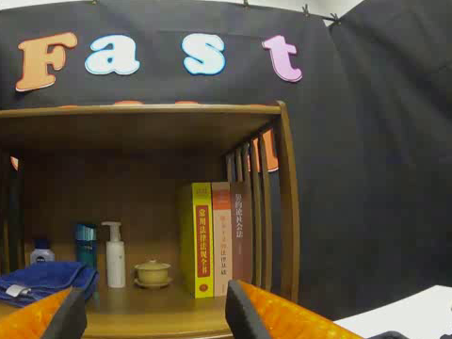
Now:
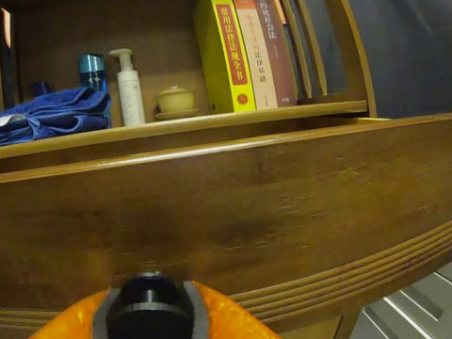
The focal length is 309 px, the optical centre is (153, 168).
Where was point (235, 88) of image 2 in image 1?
[199, 280]
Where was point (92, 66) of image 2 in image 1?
[86, 236]
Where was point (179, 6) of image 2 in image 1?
[168, 183]
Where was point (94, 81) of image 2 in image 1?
[87, 250]
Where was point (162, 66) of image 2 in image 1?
[146, 231]
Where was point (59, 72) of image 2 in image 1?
[58, 224]
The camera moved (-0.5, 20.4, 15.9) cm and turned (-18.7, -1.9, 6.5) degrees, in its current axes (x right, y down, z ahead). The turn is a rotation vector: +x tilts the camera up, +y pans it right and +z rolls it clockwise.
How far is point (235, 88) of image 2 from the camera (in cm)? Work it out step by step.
Same point in image 1: (199, 280)
Lens distortion: too large to triangulate
Depth ≈ 49.0 cm
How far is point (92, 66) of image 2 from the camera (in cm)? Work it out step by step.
Same point in image 1: (86, 236)
Lens distortion: too large to triangulate
Depth ≈ 61.6 cm
